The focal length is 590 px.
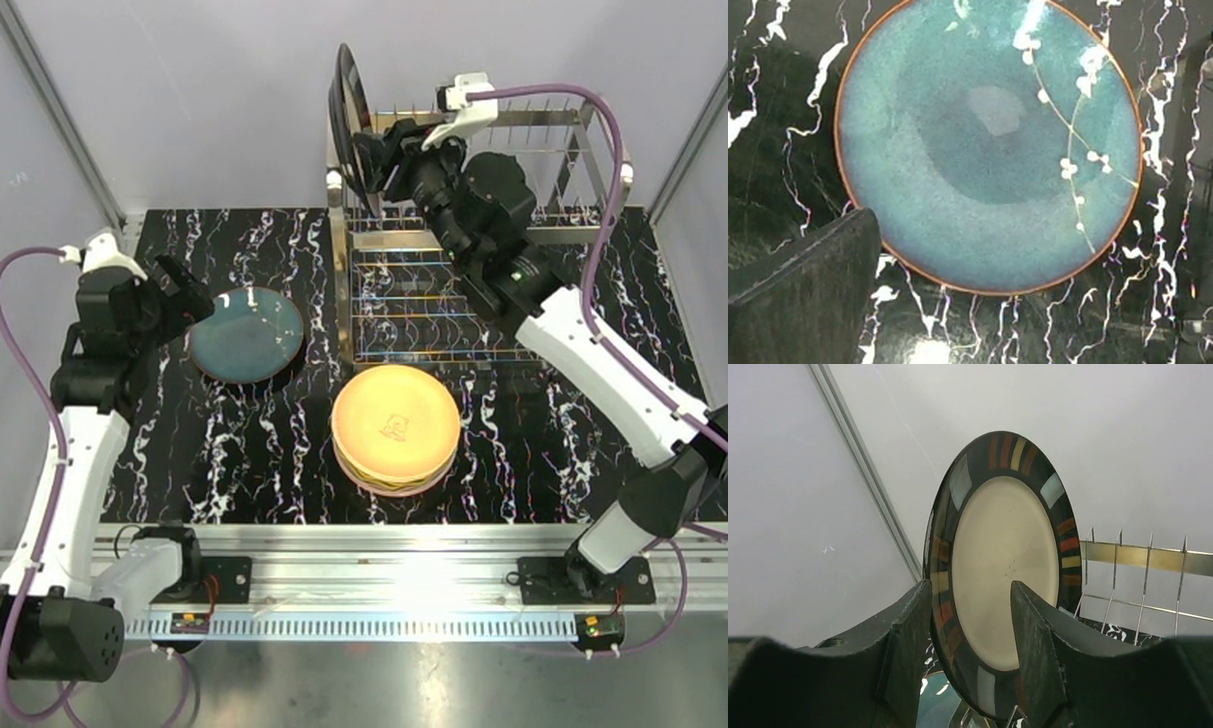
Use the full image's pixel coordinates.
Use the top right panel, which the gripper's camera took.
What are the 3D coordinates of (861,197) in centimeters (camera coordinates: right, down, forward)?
(-6.4, 0.9, 36.8)

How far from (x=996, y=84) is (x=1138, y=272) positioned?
0.580 ft

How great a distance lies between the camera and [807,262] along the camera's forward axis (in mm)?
113

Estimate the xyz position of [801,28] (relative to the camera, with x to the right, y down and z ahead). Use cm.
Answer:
(-11.0, -10.2, 40.3)

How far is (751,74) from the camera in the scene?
1.279 feet

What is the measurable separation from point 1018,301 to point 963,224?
0.068m

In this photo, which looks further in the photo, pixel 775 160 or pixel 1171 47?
pixel 1171 47

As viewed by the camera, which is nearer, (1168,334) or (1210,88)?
(1168,334)

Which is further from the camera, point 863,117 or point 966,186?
point 966,186

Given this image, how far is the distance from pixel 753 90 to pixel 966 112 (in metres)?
0.134

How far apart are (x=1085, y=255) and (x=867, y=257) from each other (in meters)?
0.275

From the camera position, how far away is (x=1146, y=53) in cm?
47.4

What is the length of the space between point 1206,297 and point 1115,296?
82mm

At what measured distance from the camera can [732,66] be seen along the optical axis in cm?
38.7

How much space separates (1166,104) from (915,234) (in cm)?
23.7

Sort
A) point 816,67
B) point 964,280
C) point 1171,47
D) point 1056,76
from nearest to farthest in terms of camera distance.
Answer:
point 964,280, point 816,67, point 1056,76, point 1171,47

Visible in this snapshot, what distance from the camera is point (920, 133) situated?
40.1 centimetres

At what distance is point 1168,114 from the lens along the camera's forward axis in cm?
47.0

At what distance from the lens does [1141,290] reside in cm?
43.6

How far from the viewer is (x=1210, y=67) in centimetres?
49.0

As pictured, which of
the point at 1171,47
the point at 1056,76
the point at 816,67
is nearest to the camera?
the point at 816,67

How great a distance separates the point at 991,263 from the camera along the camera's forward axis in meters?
0.388

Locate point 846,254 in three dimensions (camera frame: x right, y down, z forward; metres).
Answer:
(-0.026, 0.015, 0.131)
